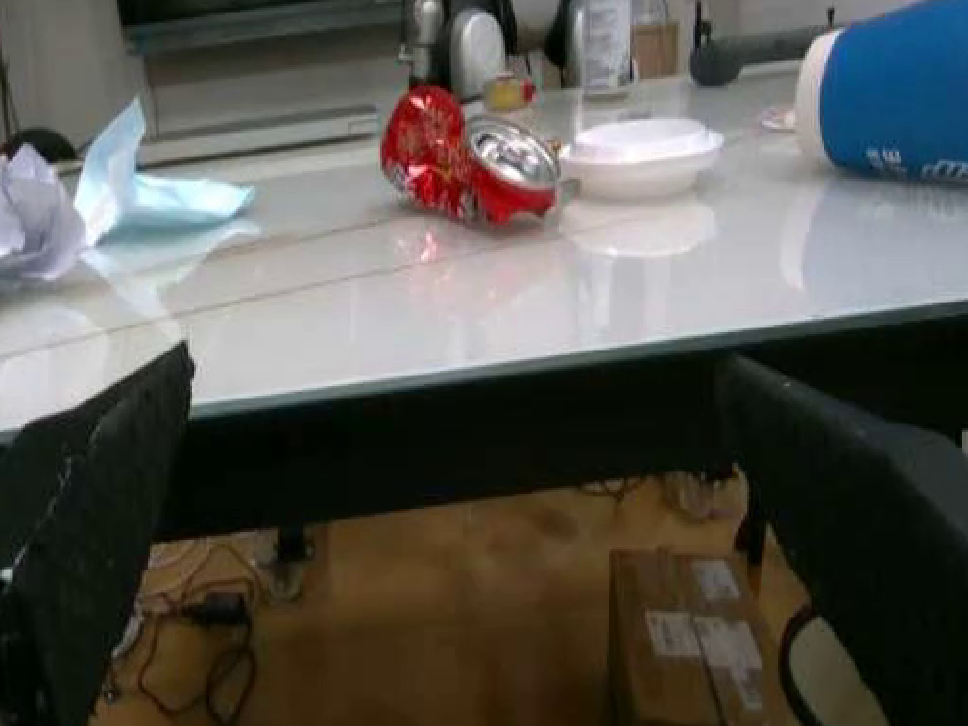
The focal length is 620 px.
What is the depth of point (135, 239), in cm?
39.9
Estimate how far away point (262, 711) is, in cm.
114.9
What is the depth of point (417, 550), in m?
1.471
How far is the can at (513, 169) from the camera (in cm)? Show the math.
Physical span ≈ 4.6 cm
Opposite edges: (508, 121), (519, 211)
Span in pixels = √((519 − 508)² + (211 − 121)²) = 91 px
Distance = focal length × physical span ÷ span in pixels = 620 × 4.6 ÷ 91 = 31.3 cm
